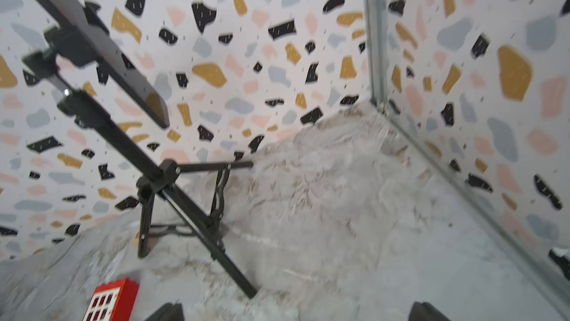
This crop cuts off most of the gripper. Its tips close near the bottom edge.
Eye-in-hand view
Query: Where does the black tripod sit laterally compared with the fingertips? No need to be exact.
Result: left: 20 cm
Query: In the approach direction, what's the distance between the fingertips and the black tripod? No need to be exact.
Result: about 18 cm
